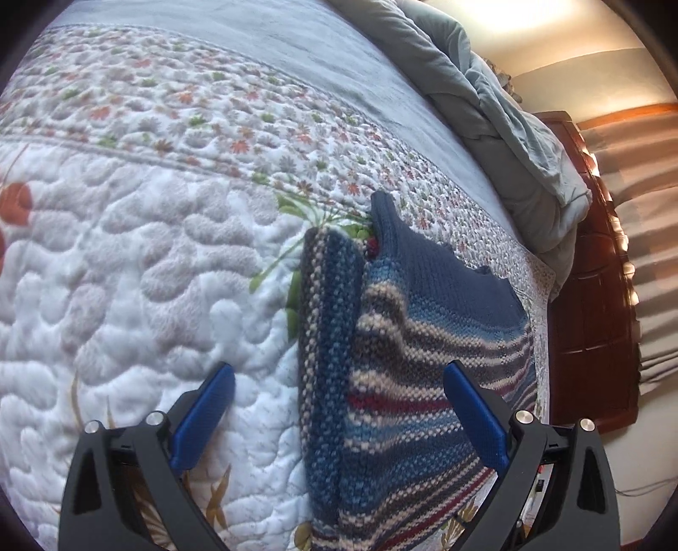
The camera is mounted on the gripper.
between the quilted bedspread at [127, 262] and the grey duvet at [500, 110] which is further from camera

grey duvet

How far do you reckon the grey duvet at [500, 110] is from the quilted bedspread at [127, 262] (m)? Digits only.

0.750

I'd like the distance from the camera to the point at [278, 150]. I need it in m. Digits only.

0.165

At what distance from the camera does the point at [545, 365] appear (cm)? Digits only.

73.5

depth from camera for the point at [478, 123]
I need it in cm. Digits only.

47.8

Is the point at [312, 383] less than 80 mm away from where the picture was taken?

no

